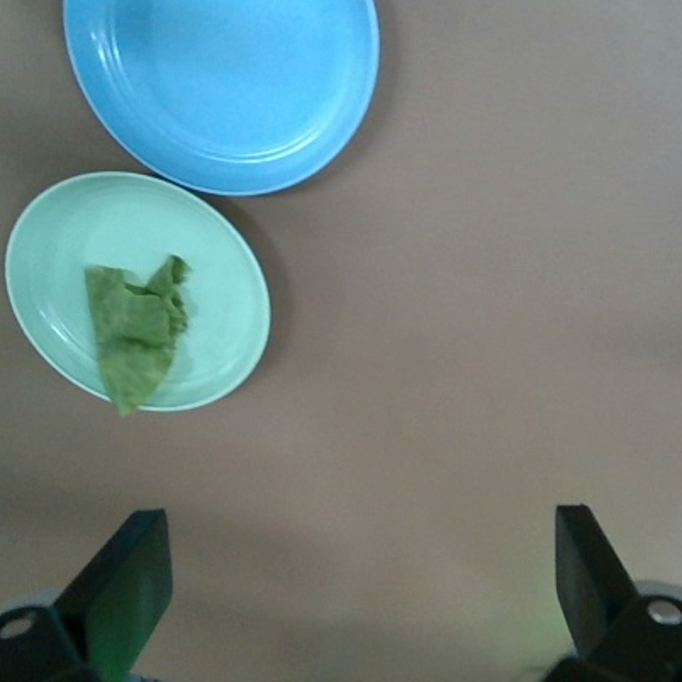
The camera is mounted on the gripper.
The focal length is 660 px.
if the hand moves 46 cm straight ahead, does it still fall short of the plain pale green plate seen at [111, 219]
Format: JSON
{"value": false}
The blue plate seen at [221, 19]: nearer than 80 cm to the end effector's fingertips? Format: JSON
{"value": true}
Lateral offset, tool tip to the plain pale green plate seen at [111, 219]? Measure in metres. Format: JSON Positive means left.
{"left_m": 0.207}
